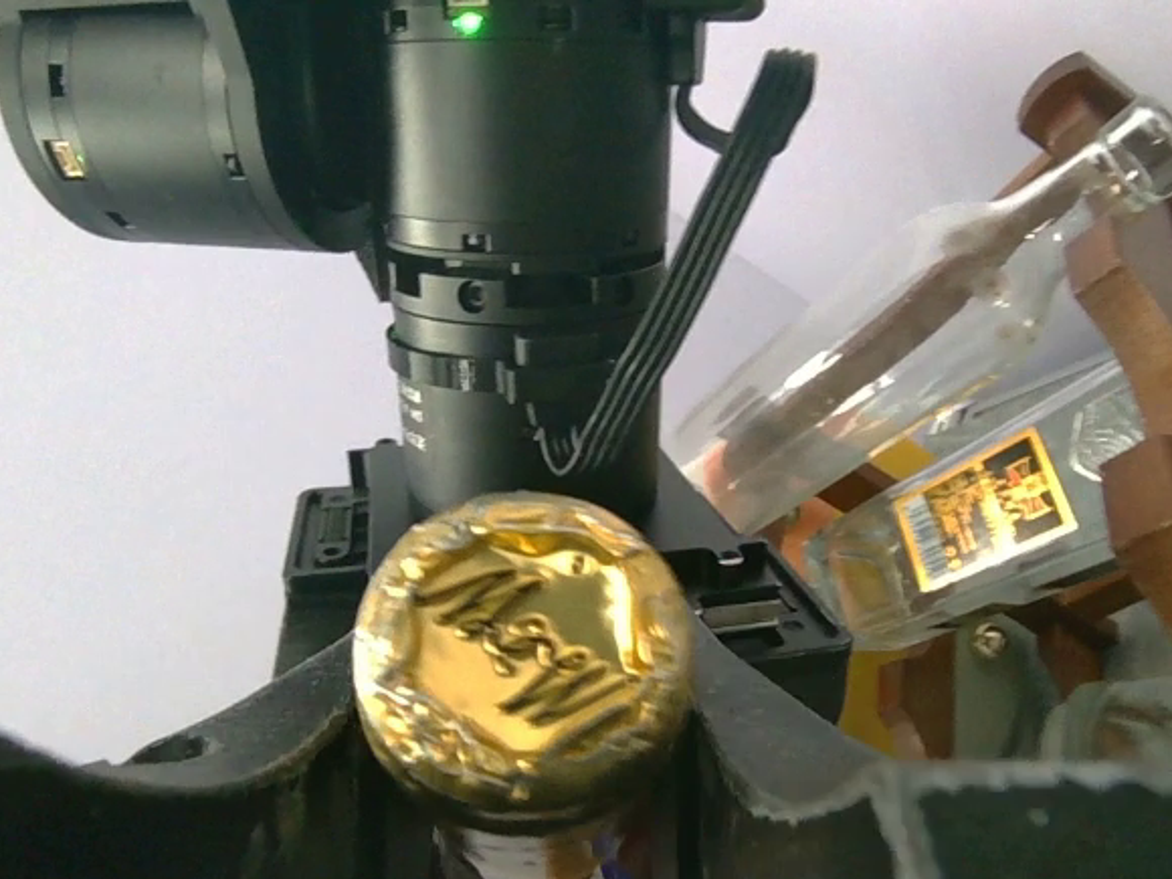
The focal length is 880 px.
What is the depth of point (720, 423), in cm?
37.4
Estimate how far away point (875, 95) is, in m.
0.600
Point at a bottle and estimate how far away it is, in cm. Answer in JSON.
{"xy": [926, 324], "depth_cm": 30.3}
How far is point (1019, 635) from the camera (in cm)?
52.3
